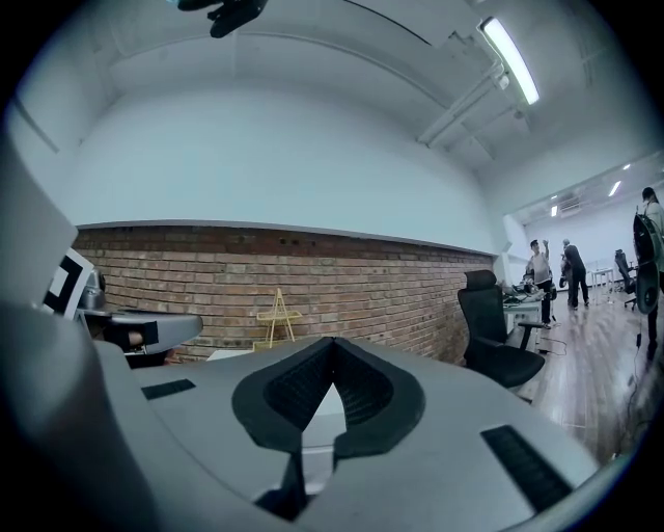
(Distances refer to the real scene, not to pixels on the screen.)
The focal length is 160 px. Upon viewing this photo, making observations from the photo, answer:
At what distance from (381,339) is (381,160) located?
56.10 inches

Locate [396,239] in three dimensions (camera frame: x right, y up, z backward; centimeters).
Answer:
(47.0, 16.9, -111.2)

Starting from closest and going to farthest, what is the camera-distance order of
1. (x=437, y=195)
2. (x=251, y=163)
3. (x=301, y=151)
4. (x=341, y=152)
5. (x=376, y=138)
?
(x=251, y=163) → (x=301, y=151) → (x=341, y=152) → (x=376, y=138) → (x=437, y=195)

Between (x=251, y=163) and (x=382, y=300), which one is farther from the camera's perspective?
(x=382, y=300)

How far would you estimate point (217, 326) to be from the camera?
2.334 feet

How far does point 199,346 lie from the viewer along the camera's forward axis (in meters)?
0.652

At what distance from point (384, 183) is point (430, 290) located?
1.001 meters

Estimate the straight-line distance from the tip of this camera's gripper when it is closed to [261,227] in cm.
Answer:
84.0

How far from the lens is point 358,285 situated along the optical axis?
1.041m

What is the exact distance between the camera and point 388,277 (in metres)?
1.136

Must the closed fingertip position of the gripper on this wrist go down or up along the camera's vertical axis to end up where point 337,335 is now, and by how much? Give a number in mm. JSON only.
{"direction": "down", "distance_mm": 400}

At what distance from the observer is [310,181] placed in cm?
91.2

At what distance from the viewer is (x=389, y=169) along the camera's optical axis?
3.915ft

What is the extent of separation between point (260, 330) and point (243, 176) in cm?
88.7

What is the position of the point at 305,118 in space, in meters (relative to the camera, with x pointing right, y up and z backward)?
(-0.223, 1.154, -1.001)

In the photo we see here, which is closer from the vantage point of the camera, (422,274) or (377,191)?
(377,191)

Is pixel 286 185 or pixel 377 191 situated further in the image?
pixel 377 191

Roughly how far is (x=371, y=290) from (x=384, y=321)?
9.79 inches

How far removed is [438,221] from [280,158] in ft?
4.673

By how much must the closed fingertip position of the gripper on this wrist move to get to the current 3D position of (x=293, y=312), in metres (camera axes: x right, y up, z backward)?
(-0.213, -0.220, -0.719)

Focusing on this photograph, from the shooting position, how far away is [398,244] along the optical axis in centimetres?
122.9

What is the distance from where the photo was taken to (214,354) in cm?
62.0

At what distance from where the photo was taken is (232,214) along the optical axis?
726mm

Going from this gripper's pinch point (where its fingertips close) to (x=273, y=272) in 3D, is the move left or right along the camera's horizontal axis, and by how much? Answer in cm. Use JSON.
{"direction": "left", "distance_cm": 33.8}

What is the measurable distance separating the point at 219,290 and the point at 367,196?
1.103 meters

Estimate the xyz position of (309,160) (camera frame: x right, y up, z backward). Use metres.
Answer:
(-0.157, 0.678, -0.939)

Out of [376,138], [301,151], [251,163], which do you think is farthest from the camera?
[376,138]
